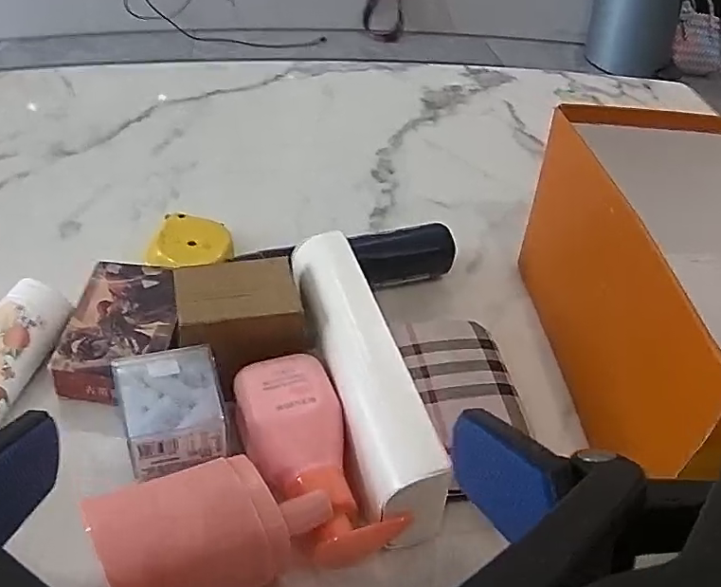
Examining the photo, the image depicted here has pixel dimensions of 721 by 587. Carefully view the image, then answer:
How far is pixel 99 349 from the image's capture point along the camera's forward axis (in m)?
0.33

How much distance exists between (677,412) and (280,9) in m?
1.65

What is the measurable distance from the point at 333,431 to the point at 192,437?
5.9 centimetres

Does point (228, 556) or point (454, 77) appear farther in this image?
point (454, 77)

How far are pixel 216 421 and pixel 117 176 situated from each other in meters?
0.27

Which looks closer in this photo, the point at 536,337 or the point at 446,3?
the point at 536,337

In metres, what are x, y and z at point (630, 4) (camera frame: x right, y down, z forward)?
(0.708, -0.710, 1.600)

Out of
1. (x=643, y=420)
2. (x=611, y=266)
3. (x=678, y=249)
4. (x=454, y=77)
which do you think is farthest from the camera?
(x=454, y=77)

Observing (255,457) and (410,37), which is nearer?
(255,457)

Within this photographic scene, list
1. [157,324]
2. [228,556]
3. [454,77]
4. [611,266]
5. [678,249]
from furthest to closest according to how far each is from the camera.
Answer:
[454,77] → [678,249] → [157,324] → [611,266] → [228,556]

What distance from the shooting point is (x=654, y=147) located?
39.9cm

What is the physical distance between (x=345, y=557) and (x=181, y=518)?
0.226 ft

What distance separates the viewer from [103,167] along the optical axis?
19.53 inches

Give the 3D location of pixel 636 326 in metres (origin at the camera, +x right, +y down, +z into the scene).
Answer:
(0.124, 0.016, 0.301)

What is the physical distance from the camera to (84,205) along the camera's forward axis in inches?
18.05

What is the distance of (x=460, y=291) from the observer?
42.6cm

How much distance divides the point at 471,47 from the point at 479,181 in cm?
136.4

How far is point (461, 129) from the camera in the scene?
1.903ft

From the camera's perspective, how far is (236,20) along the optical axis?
5.537 ft

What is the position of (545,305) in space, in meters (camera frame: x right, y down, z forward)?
(0.108, 0.008, 0.404)

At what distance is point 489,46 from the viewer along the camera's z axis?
1.77m

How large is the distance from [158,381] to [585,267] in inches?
8.48

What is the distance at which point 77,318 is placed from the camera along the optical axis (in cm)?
34.7
